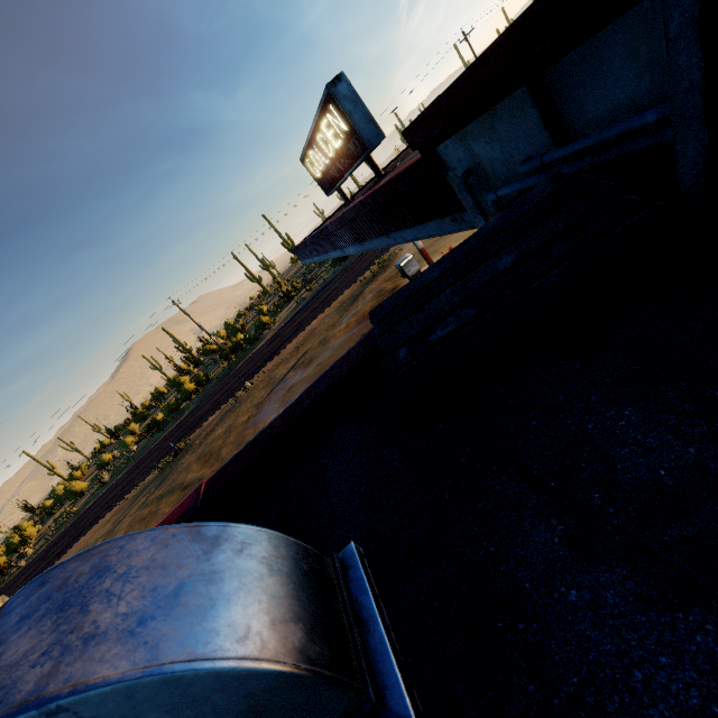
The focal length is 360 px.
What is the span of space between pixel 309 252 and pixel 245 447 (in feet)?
36.5

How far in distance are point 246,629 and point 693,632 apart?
80 centimetres

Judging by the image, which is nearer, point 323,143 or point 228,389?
point 323,143

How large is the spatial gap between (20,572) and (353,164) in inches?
1702

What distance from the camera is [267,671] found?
67 cm

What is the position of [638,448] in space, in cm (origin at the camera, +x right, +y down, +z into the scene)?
(68, 22, 87)

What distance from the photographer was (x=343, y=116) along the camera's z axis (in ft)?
26.4

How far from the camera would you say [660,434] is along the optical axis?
86 cm

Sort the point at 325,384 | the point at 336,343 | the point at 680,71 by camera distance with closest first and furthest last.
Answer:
the point at 680,71, the point at 325,384, the point at 336,343

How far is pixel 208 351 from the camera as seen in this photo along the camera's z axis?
61625mm

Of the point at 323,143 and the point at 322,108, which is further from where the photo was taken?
the point at 323,143

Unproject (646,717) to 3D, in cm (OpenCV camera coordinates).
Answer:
(46, 57, 57)

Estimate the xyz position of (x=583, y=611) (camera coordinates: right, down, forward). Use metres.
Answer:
(0.45, 0.50, 0.72)

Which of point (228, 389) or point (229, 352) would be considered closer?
point (228, 389)

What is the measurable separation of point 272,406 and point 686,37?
1771 cm

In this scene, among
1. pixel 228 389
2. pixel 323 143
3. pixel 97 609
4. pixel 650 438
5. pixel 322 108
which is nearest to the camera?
pixel 97 609

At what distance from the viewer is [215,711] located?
66 cm

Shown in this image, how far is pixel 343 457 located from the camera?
1733mm

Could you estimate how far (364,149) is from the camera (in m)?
8.46

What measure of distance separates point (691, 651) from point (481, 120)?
273 centimetres

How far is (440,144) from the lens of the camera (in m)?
2.77

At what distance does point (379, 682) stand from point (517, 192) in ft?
9.31

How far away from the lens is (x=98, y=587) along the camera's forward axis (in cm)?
79
